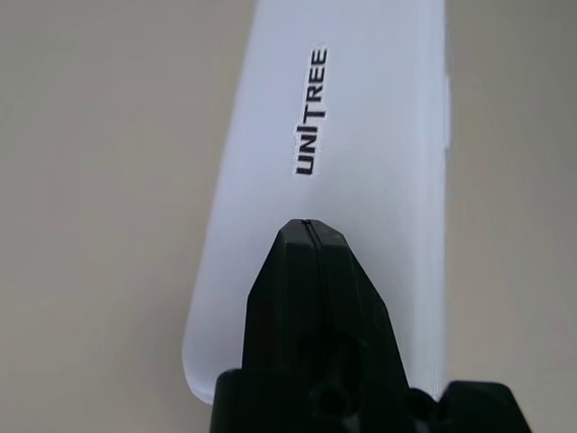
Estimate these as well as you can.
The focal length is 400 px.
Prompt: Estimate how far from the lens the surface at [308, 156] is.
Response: roughly 16.5 centimetres

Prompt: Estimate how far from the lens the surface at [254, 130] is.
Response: roughly 17.6 centimetres

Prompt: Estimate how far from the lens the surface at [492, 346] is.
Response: roughly 14.9 centimetres

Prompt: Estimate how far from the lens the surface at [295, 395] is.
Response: roughly 6.1 centimetres

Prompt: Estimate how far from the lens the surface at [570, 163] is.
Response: roughly 17.2 centimetres

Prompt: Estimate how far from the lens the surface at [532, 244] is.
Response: roughly 16.1 centimetres

